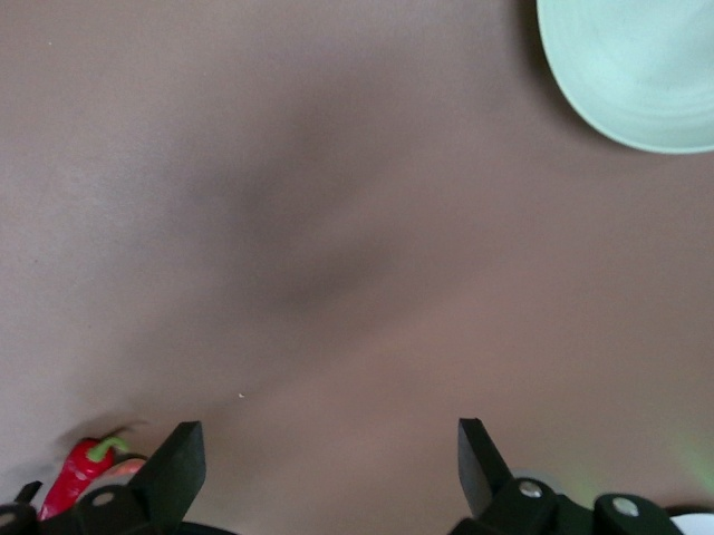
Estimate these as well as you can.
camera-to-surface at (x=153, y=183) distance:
318mm
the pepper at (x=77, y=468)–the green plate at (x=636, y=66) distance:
601mm
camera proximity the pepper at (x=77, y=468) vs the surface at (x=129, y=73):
the surface at (x=129, y=73)
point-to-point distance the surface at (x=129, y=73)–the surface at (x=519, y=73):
253mm
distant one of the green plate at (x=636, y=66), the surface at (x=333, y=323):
the surface at (x=333, y=323)
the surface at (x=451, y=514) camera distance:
538mm
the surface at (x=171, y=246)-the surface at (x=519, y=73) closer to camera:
the surface at (x=519, y=73)
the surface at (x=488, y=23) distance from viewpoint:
263mm
